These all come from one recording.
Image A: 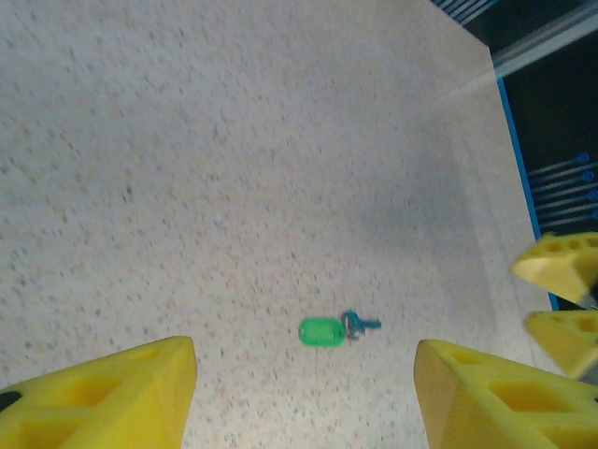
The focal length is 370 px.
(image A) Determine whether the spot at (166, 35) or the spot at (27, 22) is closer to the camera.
the spot at (27, 22)
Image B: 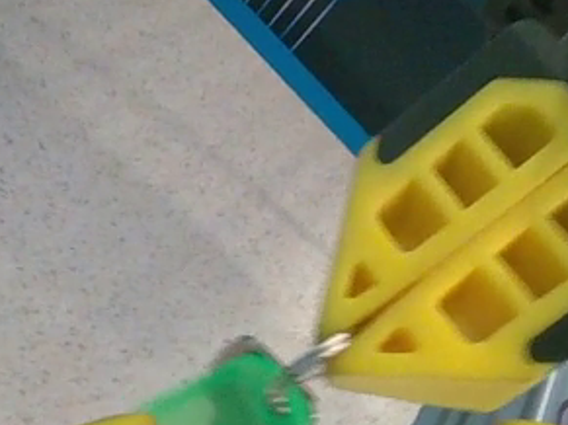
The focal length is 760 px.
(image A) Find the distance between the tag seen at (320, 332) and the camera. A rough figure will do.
approximately 30cm
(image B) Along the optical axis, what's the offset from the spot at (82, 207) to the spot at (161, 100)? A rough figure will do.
approximately 11cm
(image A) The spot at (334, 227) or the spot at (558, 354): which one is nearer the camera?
the spot at (558, 354)
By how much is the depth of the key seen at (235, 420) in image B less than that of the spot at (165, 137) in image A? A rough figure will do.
11cm
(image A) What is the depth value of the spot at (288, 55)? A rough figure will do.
approximately 36cm
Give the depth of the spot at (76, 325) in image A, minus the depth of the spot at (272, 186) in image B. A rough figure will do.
-47cm
